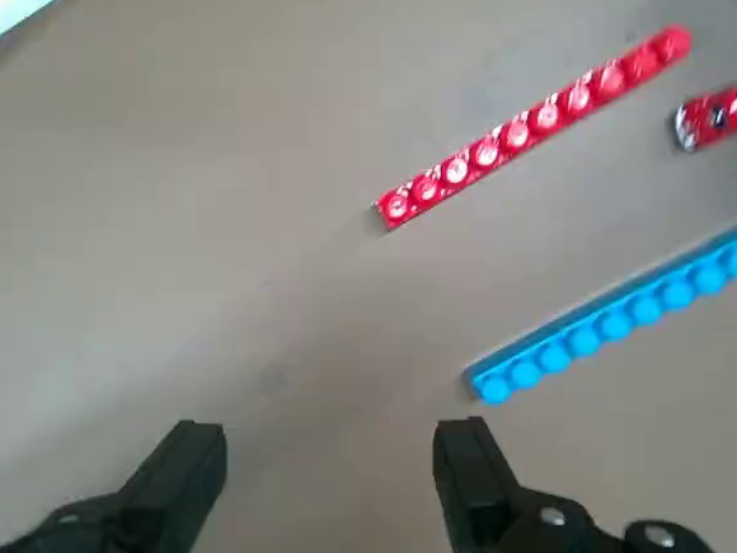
less depth (pixel (346, 484) vs the red block bar located at (531, 123)) - the red block bar located at (531, 123)
3D distance between the blue block bar located at (614, 328) and the red block bar located at (531, 123) - 8.2 inches
measured depth of the toy car located at (722, 111) - 18.1 inches
